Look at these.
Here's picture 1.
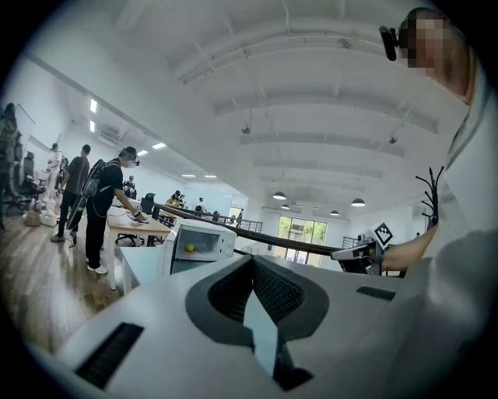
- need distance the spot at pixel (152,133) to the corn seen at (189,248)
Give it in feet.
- Around 6.6 ft.
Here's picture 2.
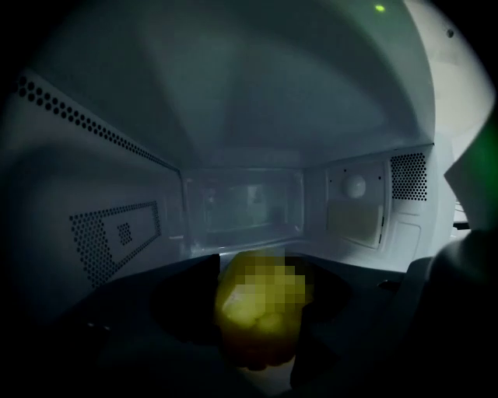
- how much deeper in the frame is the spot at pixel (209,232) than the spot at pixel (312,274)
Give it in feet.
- Around 0.6 ft.
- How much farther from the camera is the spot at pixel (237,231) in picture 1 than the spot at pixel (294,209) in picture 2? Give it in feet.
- 2.8 ft.
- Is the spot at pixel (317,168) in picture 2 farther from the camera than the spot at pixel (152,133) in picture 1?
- No.
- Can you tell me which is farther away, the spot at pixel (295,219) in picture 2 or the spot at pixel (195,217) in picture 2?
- The spot at pixel (295,219) in picture 2.
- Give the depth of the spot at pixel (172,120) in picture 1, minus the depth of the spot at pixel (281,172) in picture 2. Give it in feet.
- 4.6 ft.
